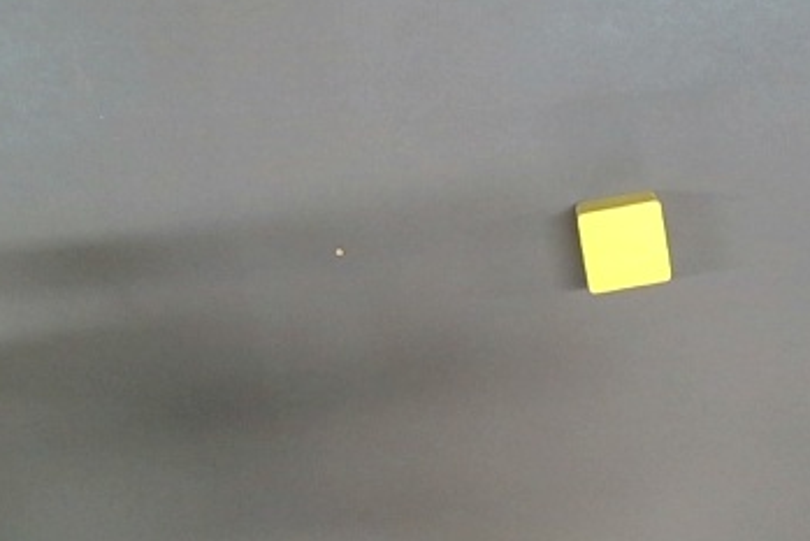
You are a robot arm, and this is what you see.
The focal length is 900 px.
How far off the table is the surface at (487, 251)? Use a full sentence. Measured up from the table, the surface at (487, 251) is at 0.0 inches.
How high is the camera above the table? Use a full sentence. The camera is 22.4 inches above the table.
